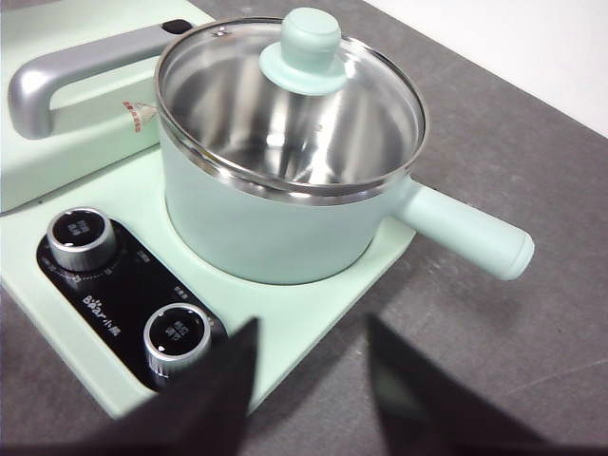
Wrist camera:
Which side of the steel handle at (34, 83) do I put my fingers on to slide it closer to the gripper, right or left, in the camera view?
Left.

Which half of the photo should I crop off to remove the steel handle, right or left?
Left.

